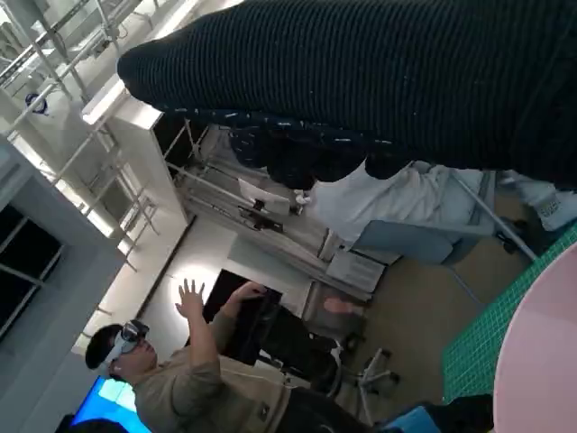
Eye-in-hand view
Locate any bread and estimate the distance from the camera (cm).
not in frame

